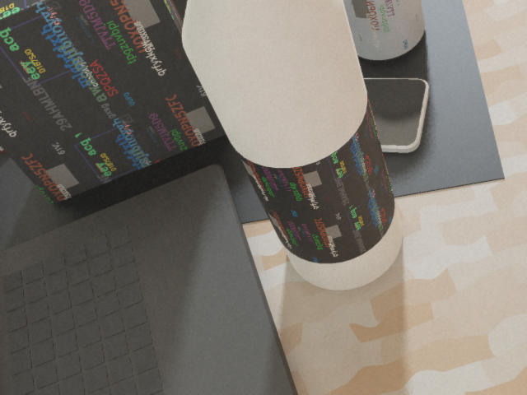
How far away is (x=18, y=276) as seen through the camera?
2.181ft

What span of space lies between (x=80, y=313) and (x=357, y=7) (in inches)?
12.78

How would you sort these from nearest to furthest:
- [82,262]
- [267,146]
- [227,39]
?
[227,39] < [267,146] < [82,262]

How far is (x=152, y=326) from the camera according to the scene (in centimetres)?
60.5

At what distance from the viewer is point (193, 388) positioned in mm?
568

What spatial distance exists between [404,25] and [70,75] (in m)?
0.272

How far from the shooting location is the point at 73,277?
649mm

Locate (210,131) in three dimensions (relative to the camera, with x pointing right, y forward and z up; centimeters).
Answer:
(-4.5, 69.7, 5.7)

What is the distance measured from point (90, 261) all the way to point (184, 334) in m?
0.111

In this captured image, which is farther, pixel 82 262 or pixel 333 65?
pixel 82 262

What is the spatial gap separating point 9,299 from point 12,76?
181 mm

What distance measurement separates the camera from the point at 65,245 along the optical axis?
2.201ft

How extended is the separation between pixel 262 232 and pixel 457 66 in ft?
0.706

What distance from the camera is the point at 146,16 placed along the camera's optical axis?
588 mm

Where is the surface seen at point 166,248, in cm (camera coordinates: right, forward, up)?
(-7.6, 64.1, -4.0)

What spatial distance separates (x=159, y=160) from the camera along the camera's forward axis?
70.9 centimetres

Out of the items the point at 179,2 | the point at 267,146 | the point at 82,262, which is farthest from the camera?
the point at 179,2

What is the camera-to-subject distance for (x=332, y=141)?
0.460 meters

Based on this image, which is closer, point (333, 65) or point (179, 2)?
point (333, 65)

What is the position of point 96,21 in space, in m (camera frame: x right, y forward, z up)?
(-0.119, 0.581, 0.125)

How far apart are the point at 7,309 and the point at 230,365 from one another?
7.83 inches

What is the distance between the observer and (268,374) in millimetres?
559

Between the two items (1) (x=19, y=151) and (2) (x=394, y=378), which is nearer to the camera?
(2) (x=394, y=378)
